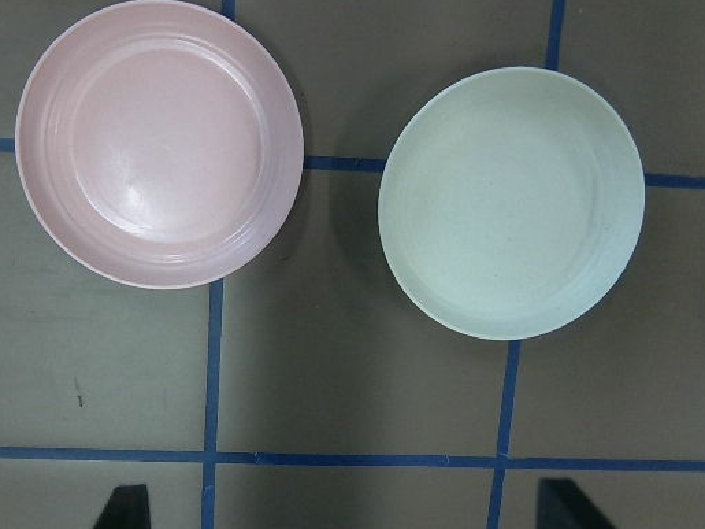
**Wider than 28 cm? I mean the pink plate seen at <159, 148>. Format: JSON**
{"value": false}

